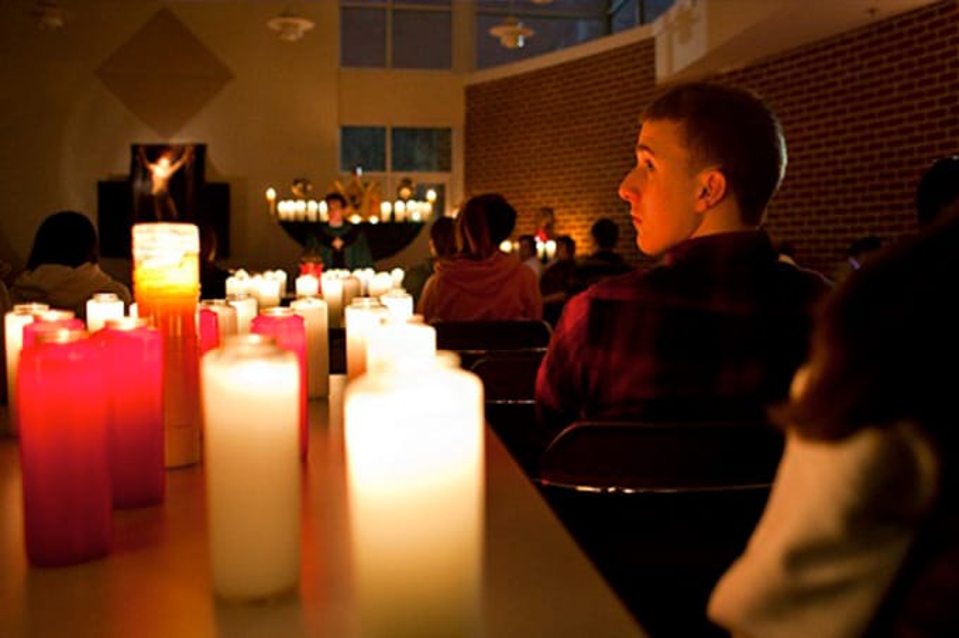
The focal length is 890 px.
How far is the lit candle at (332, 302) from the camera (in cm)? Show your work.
Edge pixels: (331, 271), (334, 327)
Real size ≈ 22.4 cm
Size in pixels = √((334 - 331)² + (327 - 271)²) = 56 px
Depth = focal length · real size / size in pixels = 890 · 22.4 / 56 = 356.0 cm
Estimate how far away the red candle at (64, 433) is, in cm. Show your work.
Edge pixels: (59, 328), (73, 564)
Real size ≈ 23.7 cm
Size in pixels = √((73 - 59)² + (564 - 328)²) = 236 px
Depth = focal length · real size / size in pixels = 890 · 23.7 / 236 = 89.4 cm
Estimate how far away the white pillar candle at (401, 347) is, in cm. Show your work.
Edge pixels: (365, 350), (436, 334)
Real size ≈ 9.5 cm
Size in pixels = √((436 - 365)² + (350 - 334)²) = 73 px
Depth = focal length · real size / size in pixels = 890 · 9.5 / 73 = 115.8 cm
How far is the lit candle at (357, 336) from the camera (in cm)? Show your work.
Edge pixels: (359, 297), (358, 376)
Real size ≈ 14.3 cm
Size in pixels = √((359 - 358)² + (376 - 297)²) = 79 px
Depth = focal length · real size / size in pixels = 890 · 14.3 / 79 = 161.1 cm
